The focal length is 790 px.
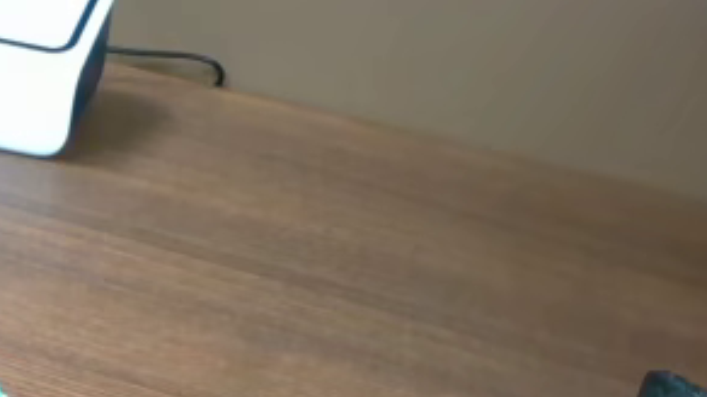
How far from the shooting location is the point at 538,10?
0.587 metres

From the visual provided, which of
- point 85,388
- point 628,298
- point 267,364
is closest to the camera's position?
point 85,388

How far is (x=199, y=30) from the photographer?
0.611 m

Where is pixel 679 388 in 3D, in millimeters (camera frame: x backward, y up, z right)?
(-94, -20, 35)

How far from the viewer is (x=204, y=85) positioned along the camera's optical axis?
62.5 cm

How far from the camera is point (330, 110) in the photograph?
63.8 cm

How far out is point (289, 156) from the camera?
55.5 centimetres

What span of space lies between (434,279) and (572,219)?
0.154 m

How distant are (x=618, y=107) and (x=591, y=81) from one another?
1.20 inches

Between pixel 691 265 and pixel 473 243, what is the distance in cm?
15.4

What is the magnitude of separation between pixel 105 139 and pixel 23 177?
7.5 cm

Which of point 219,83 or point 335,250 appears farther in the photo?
point 219,83

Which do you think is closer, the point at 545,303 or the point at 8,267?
the point at 8,267

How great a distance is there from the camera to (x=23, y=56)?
452mm

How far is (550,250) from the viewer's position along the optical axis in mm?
528

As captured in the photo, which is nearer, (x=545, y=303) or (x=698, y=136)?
(x=545, y=303)

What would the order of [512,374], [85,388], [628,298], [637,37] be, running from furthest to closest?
[637,37], [628,298], [512,374], [85,388]

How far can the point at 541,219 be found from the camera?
56.5 centimetres

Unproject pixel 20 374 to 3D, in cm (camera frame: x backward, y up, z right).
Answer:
(-32.8, -7.5, -14.2)

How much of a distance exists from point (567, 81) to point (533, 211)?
0.373 feet

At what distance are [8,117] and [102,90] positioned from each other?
0.404ft

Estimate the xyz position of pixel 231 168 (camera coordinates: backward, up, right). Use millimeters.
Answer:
(-522, 21, -82)

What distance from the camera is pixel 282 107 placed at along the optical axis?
62.1 cm
